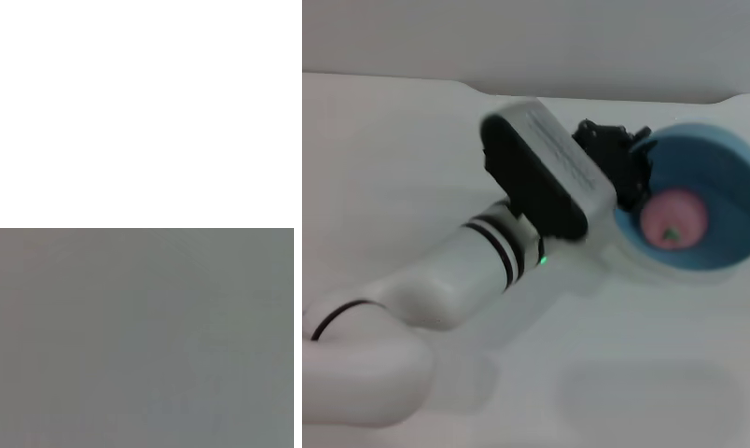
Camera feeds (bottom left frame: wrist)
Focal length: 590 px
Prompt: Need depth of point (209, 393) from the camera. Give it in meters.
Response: Approx. 0.451 m

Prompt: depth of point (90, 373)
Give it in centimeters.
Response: Approx. 39.4 cm

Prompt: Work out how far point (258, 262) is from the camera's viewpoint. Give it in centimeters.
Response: Approx. 47.3 cm

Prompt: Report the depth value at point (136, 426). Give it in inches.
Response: Approx. 16.3 in

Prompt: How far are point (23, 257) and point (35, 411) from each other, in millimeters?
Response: Approx. 95 mm

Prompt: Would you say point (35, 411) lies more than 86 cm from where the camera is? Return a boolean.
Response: False

